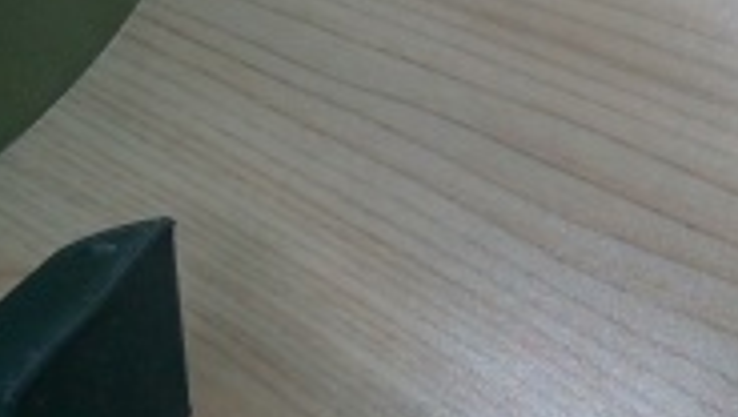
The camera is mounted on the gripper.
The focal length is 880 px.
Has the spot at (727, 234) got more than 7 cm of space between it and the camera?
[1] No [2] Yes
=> 2
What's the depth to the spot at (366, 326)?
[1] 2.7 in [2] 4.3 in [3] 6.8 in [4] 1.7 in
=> 2
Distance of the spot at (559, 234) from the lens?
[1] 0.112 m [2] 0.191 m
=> 1
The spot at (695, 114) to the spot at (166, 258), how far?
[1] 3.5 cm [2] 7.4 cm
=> 2
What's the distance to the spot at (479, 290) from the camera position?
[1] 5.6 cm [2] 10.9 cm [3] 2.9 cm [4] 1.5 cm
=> 2
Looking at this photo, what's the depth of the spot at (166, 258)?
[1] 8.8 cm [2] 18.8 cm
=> 1
